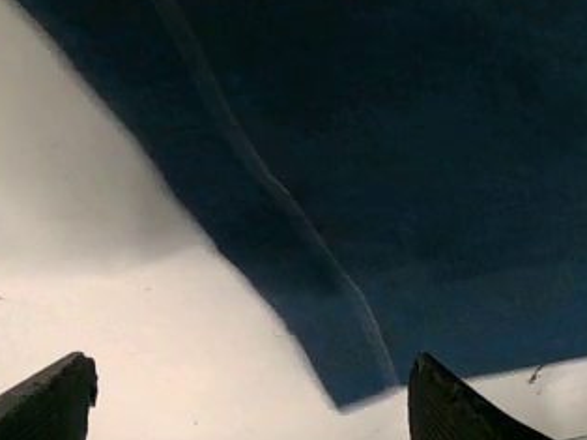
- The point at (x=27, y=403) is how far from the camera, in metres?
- 0.111 metres
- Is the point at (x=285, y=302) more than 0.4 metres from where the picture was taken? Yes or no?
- no
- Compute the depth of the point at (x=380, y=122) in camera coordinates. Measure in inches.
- 5.3 inches
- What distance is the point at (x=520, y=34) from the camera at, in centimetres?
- 12.1 centimetres
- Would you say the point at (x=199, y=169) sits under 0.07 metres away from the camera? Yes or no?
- no
